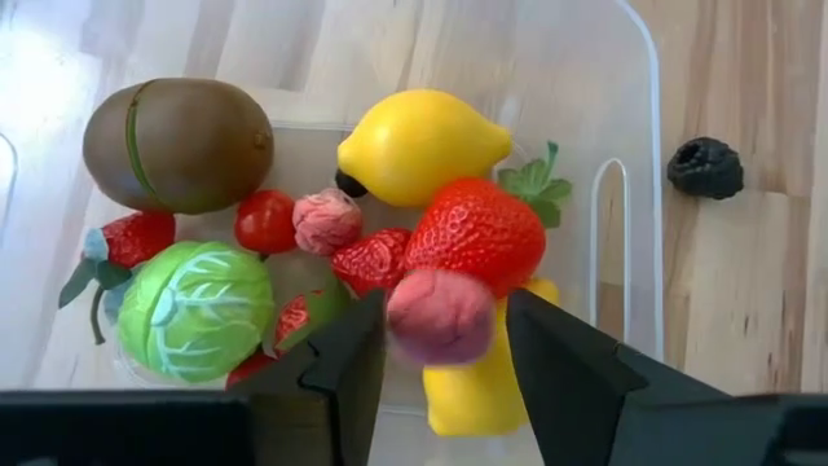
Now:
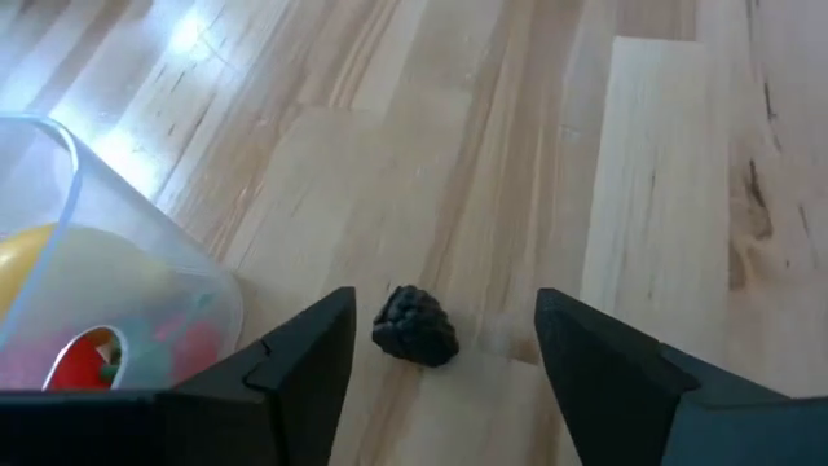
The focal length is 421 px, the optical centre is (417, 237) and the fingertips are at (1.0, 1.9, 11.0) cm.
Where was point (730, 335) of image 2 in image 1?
out of view
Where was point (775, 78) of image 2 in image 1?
out of view
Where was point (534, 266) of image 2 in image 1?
[777, 118]
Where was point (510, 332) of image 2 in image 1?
[762, 171]
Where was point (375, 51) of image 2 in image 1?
out of view
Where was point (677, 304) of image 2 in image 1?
out of view
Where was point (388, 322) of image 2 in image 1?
[707, 166]
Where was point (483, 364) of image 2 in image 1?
[745, 196]
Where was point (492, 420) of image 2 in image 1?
[757, 236]
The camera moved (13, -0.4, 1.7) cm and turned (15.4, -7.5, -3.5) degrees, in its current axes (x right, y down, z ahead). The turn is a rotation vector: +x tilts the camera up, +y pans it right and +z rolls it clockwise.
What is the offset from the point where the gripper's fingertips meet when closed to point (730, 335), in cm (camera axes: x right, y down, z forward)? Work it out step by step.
In image 1: out of view, so can't triangulate
Estimated depth ≈ 11.9 cm
Right of the camera ≈ 9.0 cm
Down from the camera ≈ 2.8 cm
From the fingertips = (right, down, depth) - fingertips = (9.0, 2.8, 11.9) - (1.0, 1.9, 11.0) = (8.0, 0.9, 0.9) cm
Is that point where the fingertips would close? no
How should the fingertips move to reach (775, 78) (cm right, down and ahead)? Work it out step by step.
In image 1: out of view, so can't triangulate
Estimated depth ≈ 15.1 cm
Right of the camera ≈ 13.1 cm
Down from the camera ≈ -5.8 cm
From the fingertips = (right, down, depth) - fingertips = (13.1, -5.8, 15.1) - (1.0, 1.9, 11.0) = (12.1, -7.7, 4.1) cm
Is that point where the fingertips would close? no
